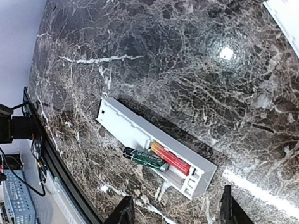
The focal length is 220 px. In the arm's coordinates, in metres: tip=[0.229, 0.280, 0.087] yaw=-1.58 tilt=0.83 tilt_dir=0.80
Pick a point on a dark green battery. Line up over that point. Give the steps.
Dark green battery: at (146, 159)
Going straight down, the gripper lands at: (241, 169)
Offset right in the picture ≈ -0.076 m
Offset up in the picture ≈ 0.004 m
Picture right, in the arm's axes = (cos(yaw), sin(yaw)) = (cos(-1.58), sin(-1.58)) = (-0.009, -1.000)
Picture up, in the arm's axes = (-sin(yaw), cos(yaw)) = (1.000, -0.009)
Move = offset right * picture right + offset up * picture up = -0.076 * (-0.009, -1.000) + 0.004 * (1.000, -0.009) = (0.005, 0.076) m
Target = tip + move = (0.229, 0.280) + (0.005, 0.076) = (0.234, 0.356) m
Length of the move = sqrt(0.005^2 + 0.076^2) = 0.076 m
Lined up already (within 0.02 m)? 0.076 >= 0.02, so no
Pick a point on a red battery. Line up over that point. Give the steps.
Red battery: at (171, 160)
Going straight down, the gripper lands at: (241, 169)
Offset right in the picture ≈ -0.052 m
Offset up in the picture ≈ 0.006 m
Picture right, in the arm's axes = (cos(yaw), sin(yaw)) = (cos(-1.58), sin(-1.58)) = (-0.009, -1.000)
Picture up, in the arm's axes = (-sin(yaw), cos(yaw)) = (1.000, -0.009)
Move = offset right * picture right + offset up * picture up = -0.052 * (-0.009, -1.000) + 0.006 * (1.000, -0.009) = (0.006, 0.052) m
Target = tip + move = (0.229, 0.280) + (0.006, 0.052) = (0.235, 0.332) m
Length of the move = sqrt(0.006^2 + 0.052^2) = 0.052 m
Lined up already (within 0.02 m)? 0.052 >= 0.02, so no
